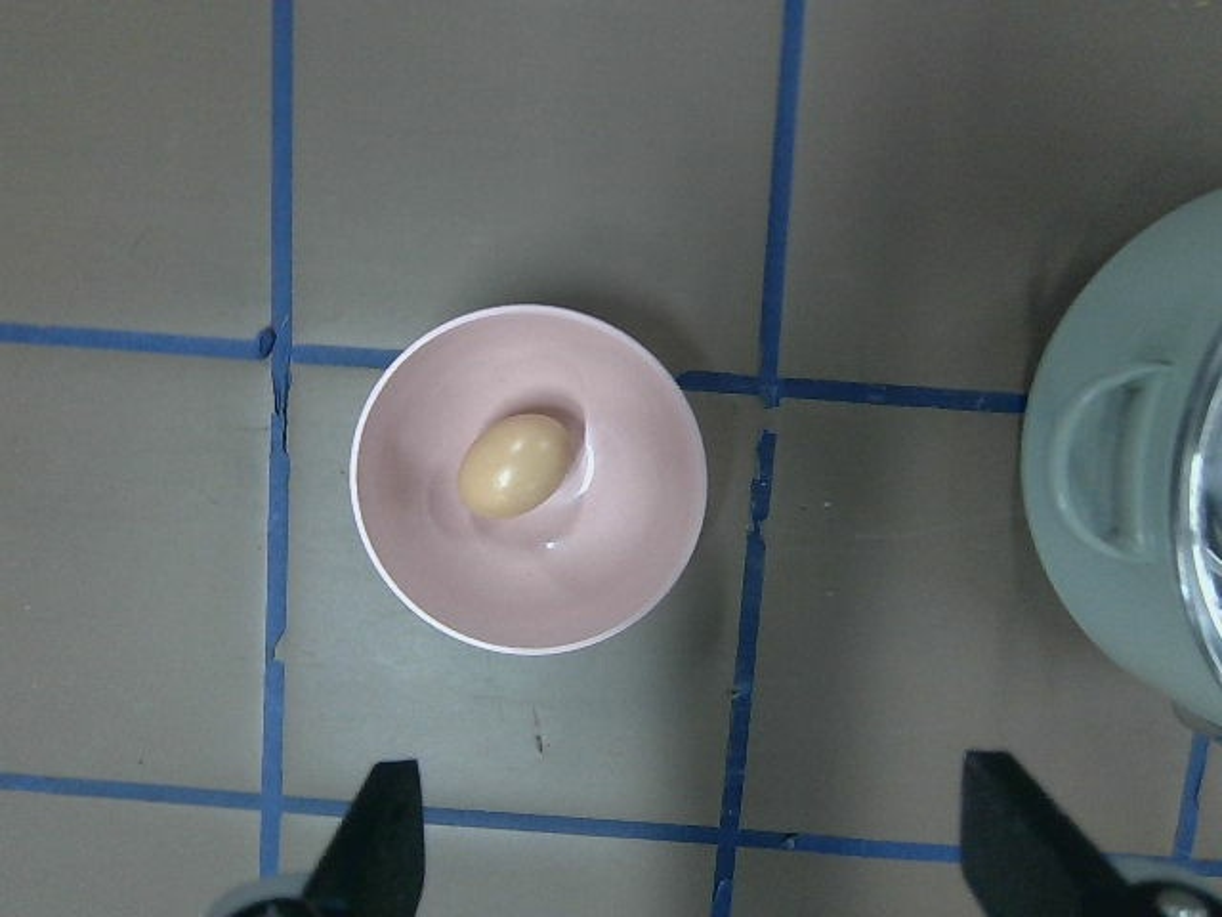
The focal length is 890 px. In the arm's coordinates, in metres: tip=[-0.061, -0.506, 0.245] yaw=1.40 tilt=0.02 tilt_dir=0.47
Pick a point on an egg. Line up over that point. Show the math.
Egg: pixel (516, 467)
Going straight down, the gripper lands at: (638, 511)
Gap right in the picture ~ -0.054 m
Gap up in the picture ~ 0.025 m
Picture right, in the arm's axes = (cos(yaw), sin(yaw)) = (cos(1.40), sin(1.40)) = (0.170, 0.985)
Picture up, in the arm's axes = (-sin(yaw), cos(yaw)) = (-0.985, 0.170)
Move = gap right * picture right + gap up * picture up = -0.054 * (0.170, 0.985) + 0.025 * (-0.985, 0.170) = (-0.034, -0.049) m
Target = tip + move = (-0.061, -0.506) + (-0.034, -0.049) = (-0.095, -0.555) m
Length of the move = sqrt((-0.034)**2 + (-0.049)**2) = 0.060 m
Lined up before the move (within 0.02 m)? 0.060 >= 0.02, so no
